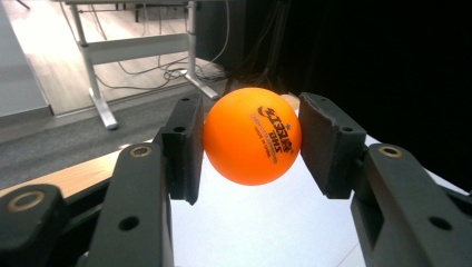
Please work out how wide the orange ball is. Give it in cm.
=> 4.4
What is the depth value of the orange ball? Give it in cm.
=> 9.9
